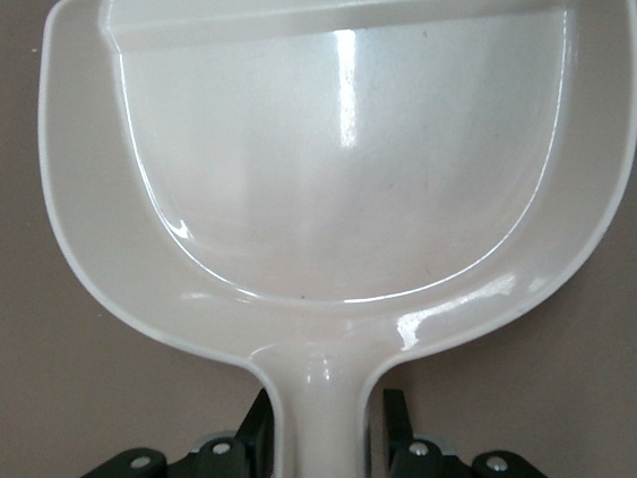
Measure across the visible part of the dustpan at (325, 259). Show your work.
Real size ≈ 18.2 cm
Edges: (68, 259), (585, 259)
Apparent size = 585 − 68 = 517 px
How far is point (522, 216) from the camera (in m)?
0.19
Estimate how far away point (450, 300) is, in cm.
18.0
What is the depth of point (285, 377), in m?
0.15
